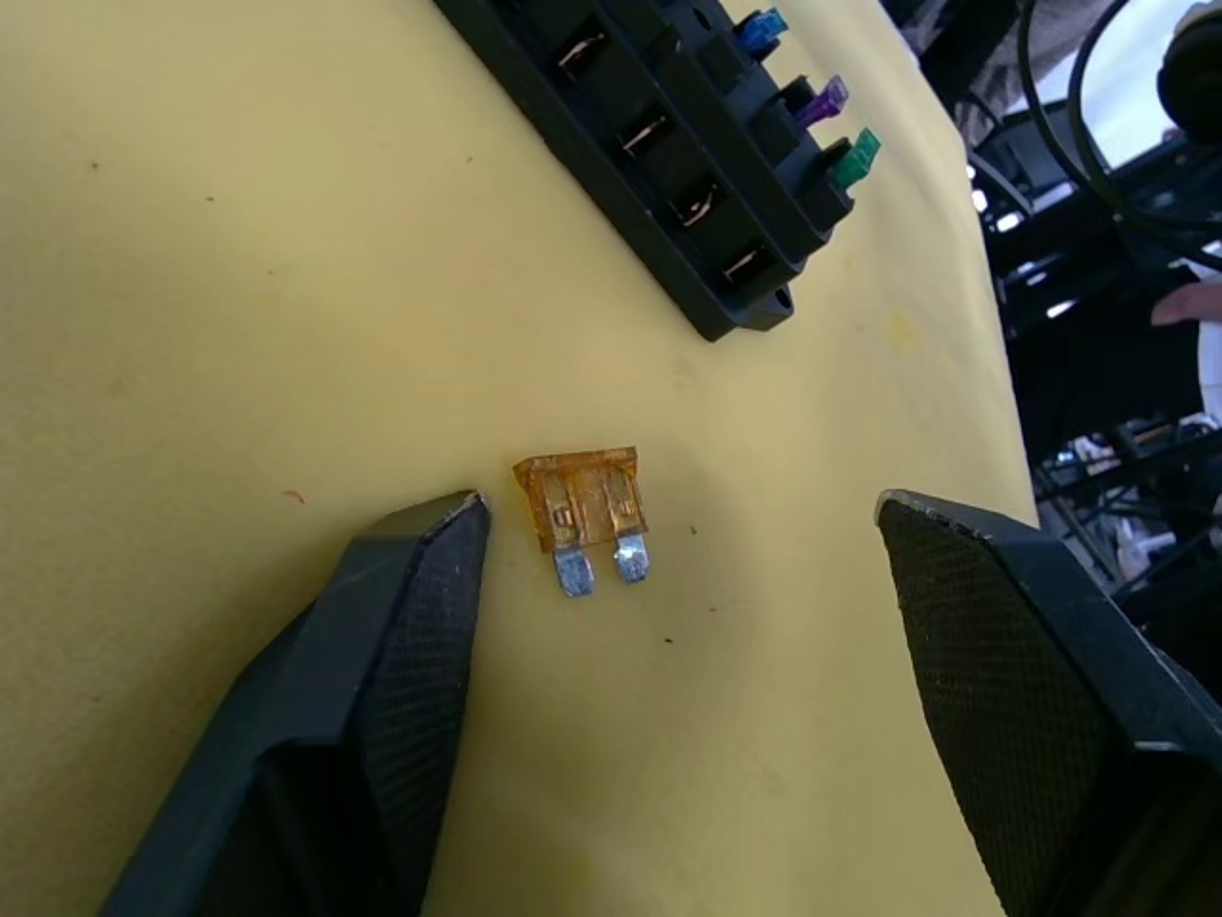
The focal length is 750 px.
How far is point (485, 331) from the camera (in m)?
0.109
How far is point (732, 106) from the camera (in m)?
0.135
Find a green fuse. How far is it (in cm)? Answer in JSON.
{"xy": [854, 163], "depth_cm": 14.3}
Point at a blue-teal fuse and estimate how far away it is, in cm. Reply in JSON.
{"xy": [760, 39], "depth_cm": 14.0}
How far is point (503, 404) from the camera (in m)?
0.106
